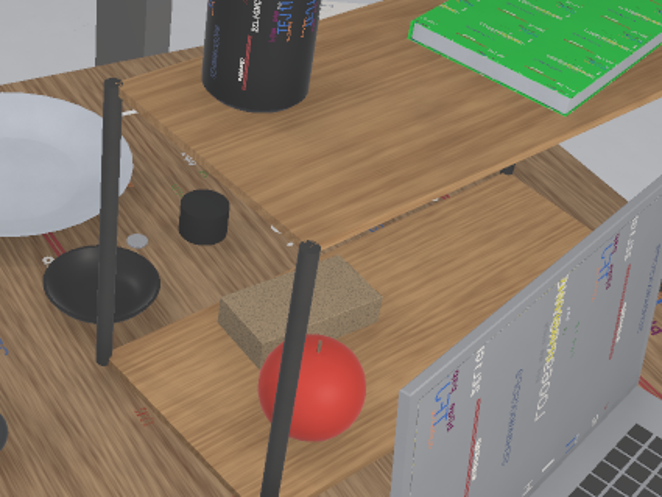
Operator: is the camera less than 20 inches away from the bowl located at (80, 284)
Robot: No.
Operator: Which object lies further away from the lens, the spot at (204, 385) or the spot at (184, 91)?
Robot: spot at (204, 385)
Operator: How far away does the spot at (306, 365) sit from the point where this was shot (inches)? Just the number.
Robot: 36.2
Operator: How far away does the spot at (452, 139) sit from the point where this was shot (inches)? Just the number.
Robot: 33.5
